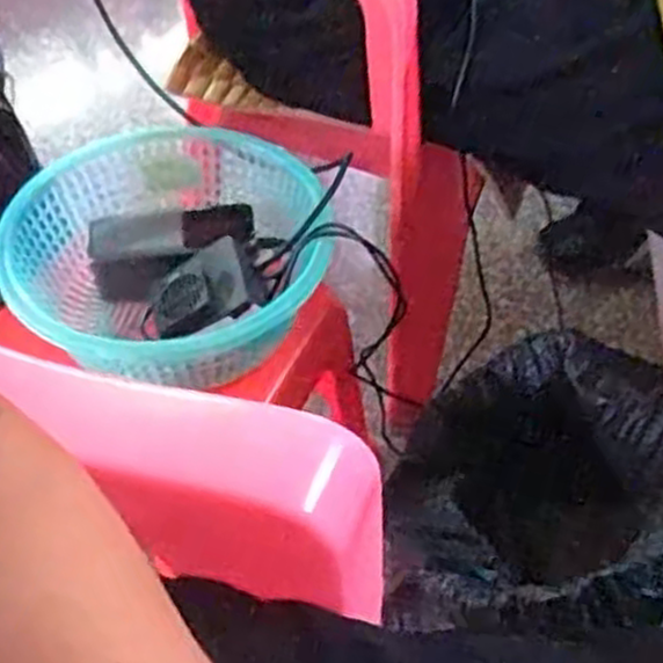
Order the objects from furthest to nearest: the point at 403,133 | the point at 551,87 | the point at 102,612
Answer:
the point at 403,133 > the point at 551,87 > the point at 102,612

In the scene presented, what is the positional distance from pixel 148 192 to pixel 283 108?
0.148 m

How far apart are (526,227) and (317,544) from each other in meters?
0.923

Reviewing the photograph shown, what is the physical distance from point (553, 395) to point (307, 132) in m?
0.323

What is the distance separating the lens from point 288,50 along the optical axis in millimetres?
779

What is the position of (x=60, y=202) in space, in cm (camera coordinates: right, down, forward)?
(-21.6, -10.3, 71.6)

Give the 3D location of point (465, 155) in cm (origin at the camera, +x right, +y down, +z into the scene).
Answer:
(11.6, -15.2, 77.6)

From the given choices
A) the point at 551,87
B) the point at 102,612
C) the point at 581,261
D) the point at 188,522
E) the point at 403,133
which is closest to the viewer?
the point at 102,612

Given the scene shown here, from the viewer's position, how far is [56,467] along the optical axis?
0.291 meters

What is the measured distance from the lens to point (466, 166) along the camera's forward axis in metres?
0.781

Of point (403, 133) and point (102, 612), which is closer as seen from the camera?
point (102, 612)

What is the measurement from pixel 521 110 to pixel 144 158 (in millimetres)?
307

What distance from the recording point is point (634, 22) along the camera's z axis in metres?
0.627

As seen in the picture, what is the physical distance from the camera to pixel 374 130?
2.594 ft

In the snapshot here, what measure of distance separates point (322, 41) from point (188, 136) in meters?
0.138

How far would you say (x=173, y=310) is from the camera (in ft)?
2.120

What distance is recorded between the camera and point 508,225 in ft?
3.948

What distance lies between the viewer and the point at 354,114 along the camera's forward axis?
0.799 metres

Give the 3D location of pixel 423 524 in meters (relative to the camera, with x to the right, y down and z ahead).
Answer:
(0.073, 0.152, 0.702)

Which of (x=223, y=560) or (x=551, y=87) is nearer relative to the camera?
(x=223, y=560)

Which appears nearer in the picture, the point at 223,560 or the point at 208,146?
the point at 223,560

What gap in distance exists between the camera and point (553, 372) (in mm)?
731

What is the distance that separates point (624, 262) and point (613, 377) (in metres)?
0.461
